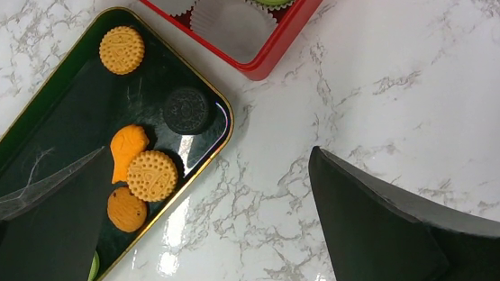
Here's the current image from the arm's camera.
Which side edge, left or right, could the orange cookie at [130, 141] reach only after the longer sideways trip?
Right
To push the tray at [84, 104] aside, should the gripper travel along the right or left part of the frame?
Left
